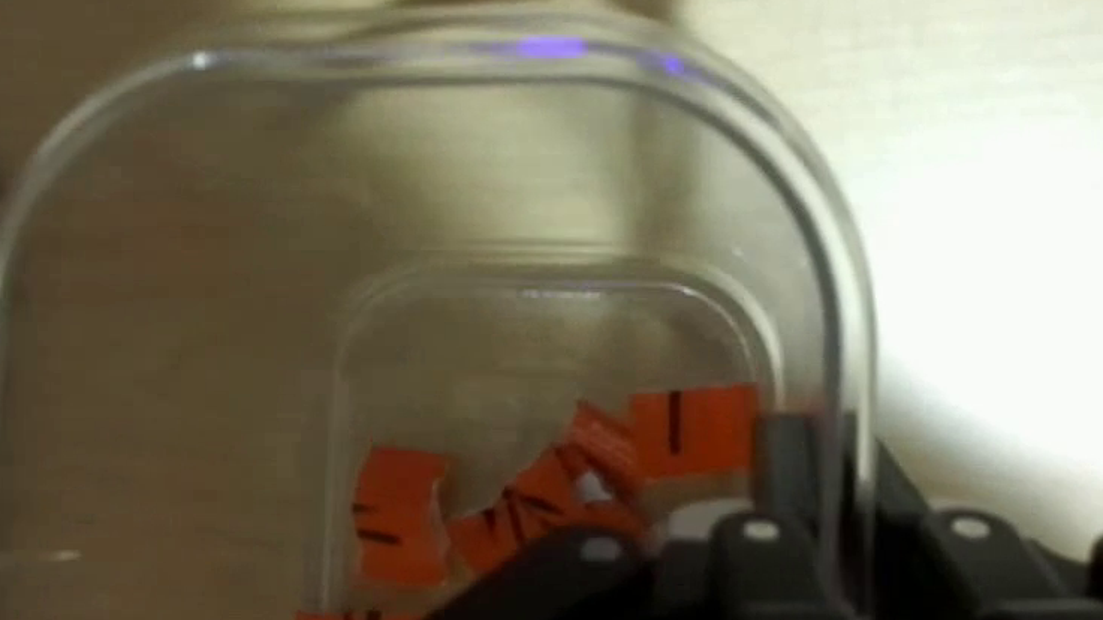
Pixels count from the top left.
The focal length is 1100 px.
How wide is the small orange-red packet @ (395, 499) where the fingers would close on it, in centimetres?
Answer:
2 centimetres
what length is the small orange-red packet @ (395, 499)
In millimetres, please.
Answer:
29 millimetres
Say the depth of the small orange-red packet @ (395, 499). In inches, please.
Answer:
9 inches
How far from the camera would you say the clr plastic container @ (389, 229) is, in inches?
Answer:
10 inches
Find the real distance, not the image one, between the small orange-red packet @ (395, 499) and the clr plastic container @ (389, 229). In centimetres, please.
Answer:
6 centimetres
